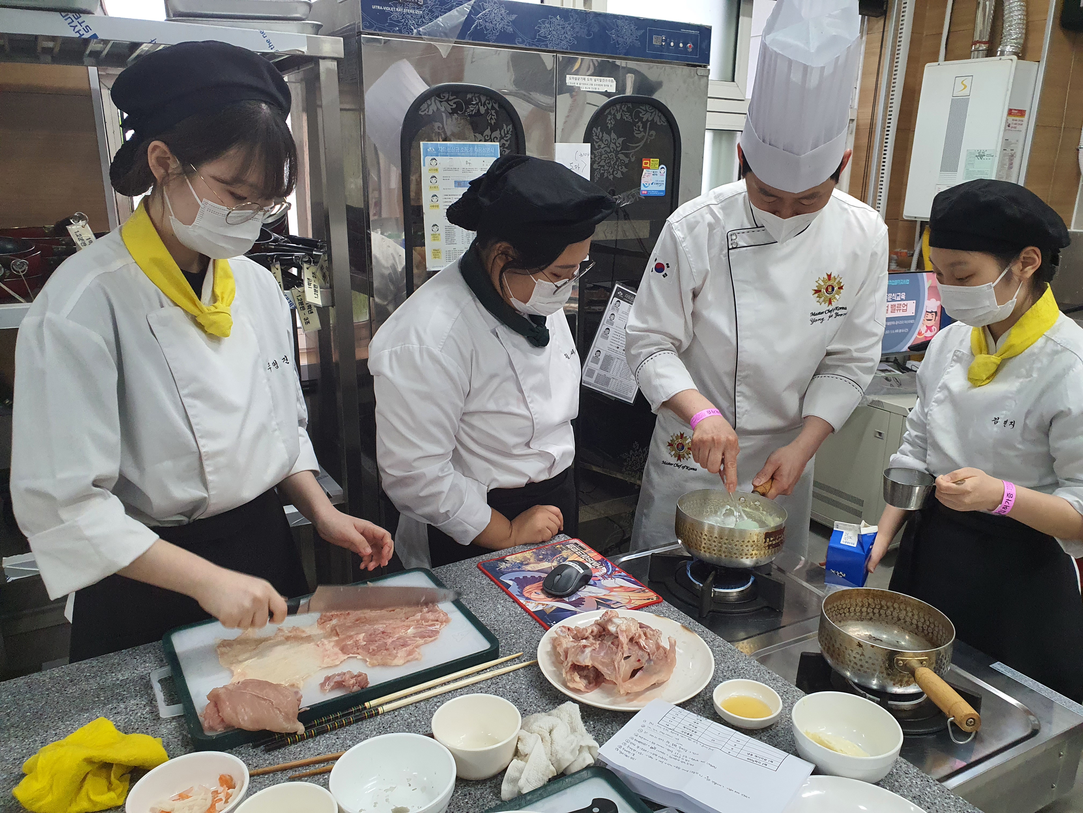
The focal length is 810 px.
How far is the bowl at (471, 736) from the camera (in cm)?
97.6
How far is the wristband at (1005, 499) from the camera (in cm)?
131.0
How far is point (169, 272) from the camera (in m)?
1.056
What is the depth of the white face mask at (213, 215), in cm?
104.5
